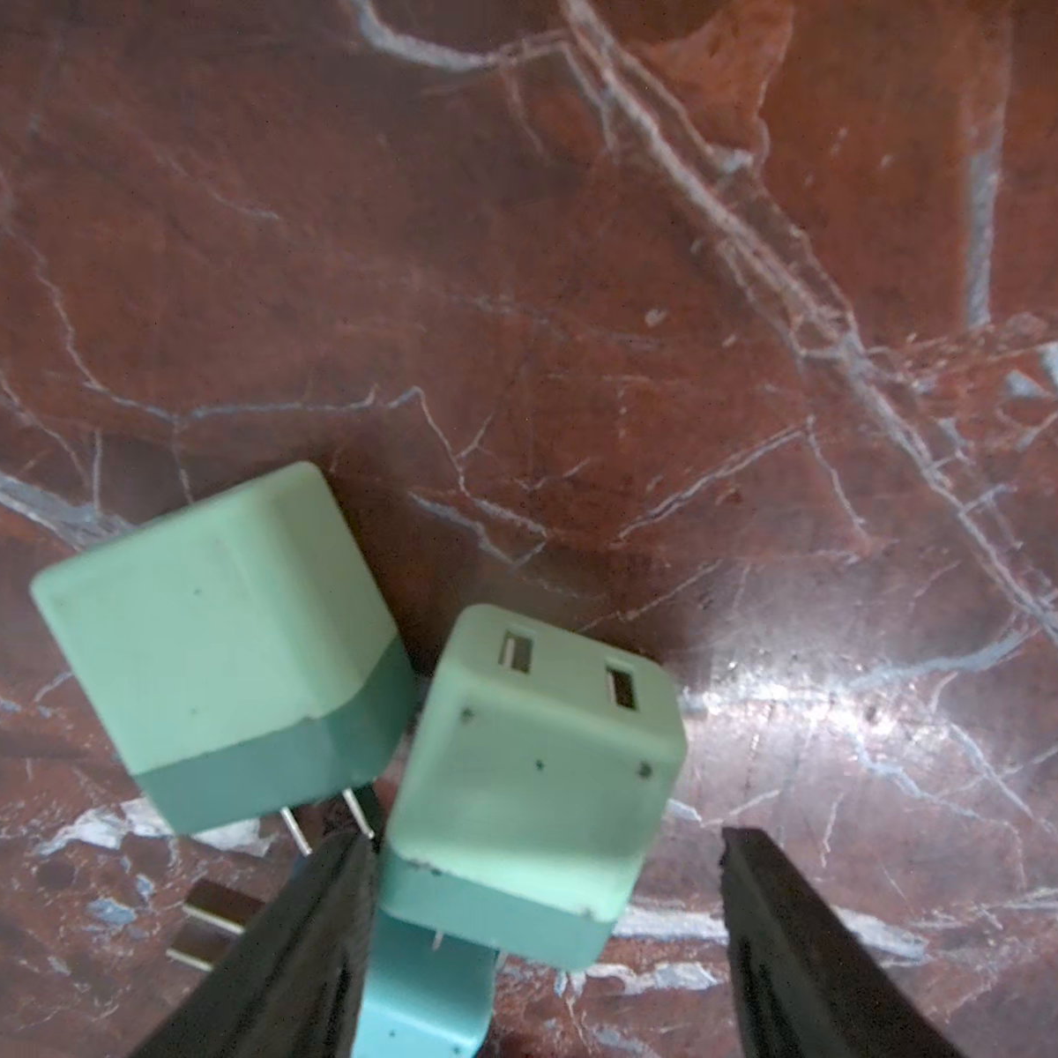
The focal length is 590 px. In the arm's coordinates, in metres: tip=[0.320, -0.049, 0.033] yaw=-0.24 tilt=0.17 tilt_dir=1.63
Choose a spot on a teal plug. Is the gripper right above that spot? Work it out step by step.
Teal plug: pixel (221, 626)
Spot straight below the gripper: (544, 860)
Gap right in the picture ≈ -0.045 m
Gap up in the picture ≈ 0.040 m
Picture right, in the arm's axes = (cos(yaw), sin(yaw)) = (cos(-0.24), sin(-0.24)) = (0.971, -0.238)
Picture up, in the arm's axes = (-sin(yaw), cos(yaw)) = (0.238, 0.971)
Move = gap right · picture right + gap up · picture up = -0.045 · (0.971, -0.238) + 0.040 · (0.238, 0.971) = (-0.034, 0.050) m
Target = tip + move = (0.320, -0.049) + (-0.034, 0.050) = (0.286, 0.001) m
Distance to move = √((-0.034)² + 0.050²) = 0.060 m
Lined up (within 0.02 m)? 0.060 ≥ 0.02, so no
